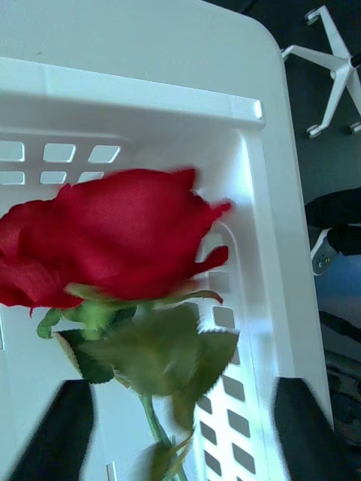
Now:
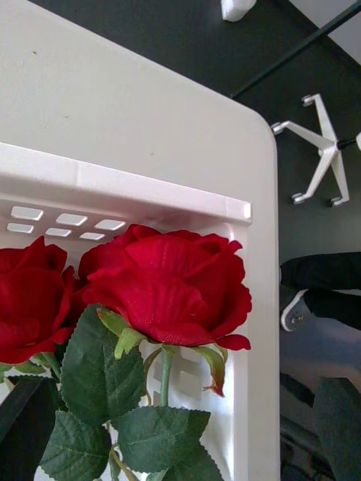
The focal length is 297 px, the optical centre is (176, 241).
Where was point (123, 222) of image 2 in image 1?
[118, 148]
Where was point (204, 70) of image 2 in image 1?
hidden
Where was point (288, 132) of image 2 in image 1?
[294, 59]
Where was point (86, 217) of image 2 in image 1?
[74, 146]
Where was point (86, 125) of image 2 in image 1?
[63, 60]
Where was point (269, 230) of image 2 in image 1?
[287, 152]
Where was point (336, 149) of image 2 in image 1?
[351, 66]
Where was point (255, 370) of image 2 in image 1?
[291, 301]
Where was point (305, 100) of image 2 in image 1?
[309, 17]
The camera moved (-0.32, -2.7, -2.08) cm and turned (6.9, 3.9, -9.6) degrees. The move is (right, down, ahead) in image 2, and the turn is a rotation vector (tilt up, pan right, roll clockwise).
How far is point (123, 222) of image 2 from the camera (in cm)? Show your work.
In image 1: (118, 148)
Lens distortion: small
Without the rotation = (118, 148) rotated by (-6.9, -3.9, 9.6) degrees = (112, 175)
Disparity in y = 175 - 222 = -47 px
Pixels from centre = 175 - 241 = -66 px
Depth = (focal length × move down - pixels from centre × move ahead) / disparity = (297 × (-2.7) - (-66) × (-2.08)) / (-47) = (-801.9 - 137.28) / (-47) = -939.18 / (-47) = 20.0 cm
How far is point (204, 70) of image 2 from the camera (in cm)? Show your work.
In image 1: hidden, so can't triangulate
Depth ≈ 142.0 cm
